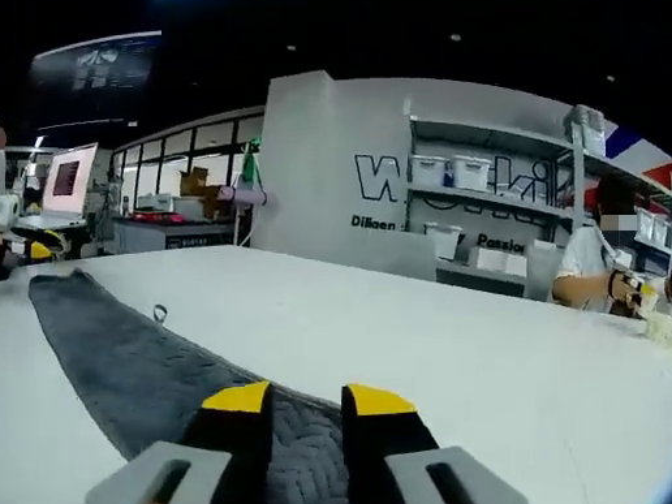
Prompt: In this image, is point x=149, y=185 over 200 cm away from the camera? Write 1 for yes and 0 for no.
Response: 1

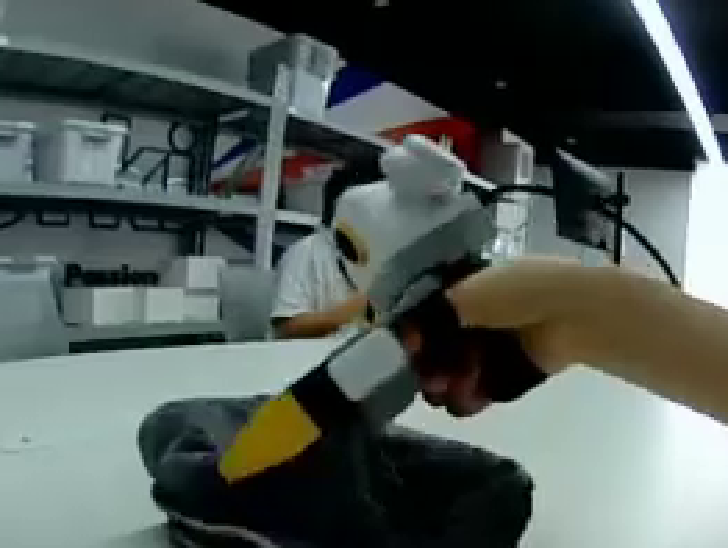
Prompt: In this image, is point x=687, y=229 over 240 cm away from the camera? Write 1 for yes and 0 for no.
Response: 1

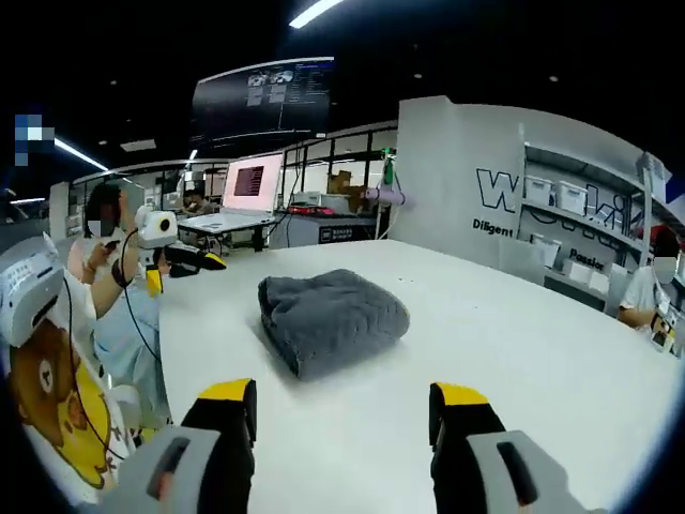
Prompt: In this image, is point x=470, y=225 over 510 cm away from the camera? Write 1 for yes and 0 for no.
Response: 0

